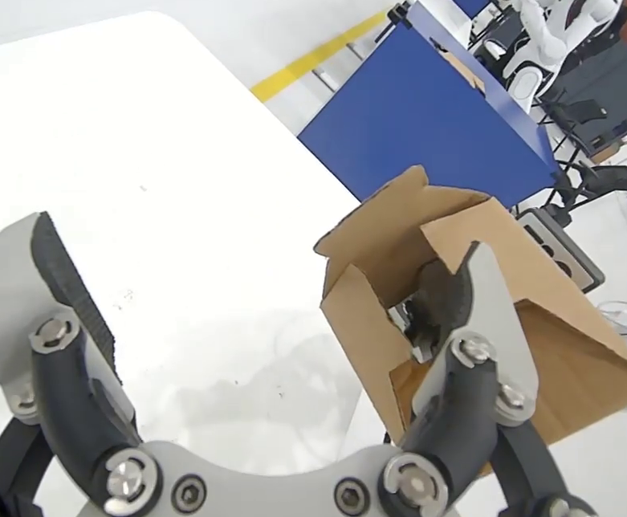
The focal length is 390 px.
Report the depth value at point <483, 449>.
A: 0.07 meters B: 0.14 meters
A
camera to point <78, 164> distance pls
A: 0.19 meters B: 0.38 meters C: 1.44 meters D: 0.74 meters
B
How far is point <307, 440> from where the picture was taken?
A: 0.42 meters B: 0.21 meters
A
How far is point <368, 86> from me, looking through this camera?
A: 0.65 meters B: 3.00 meters C: 1.09 meters D: 1.81 meters
C
Distance from camera: which is greater, point <507, 278> or point <344, 385>?
A: point <344, 385> B: point <507, 278>
A
How far into the scene is point <537, 478>, counting from the camera?
A: 0.13 meters B: 0.08 meters C: 0.22 meters
B
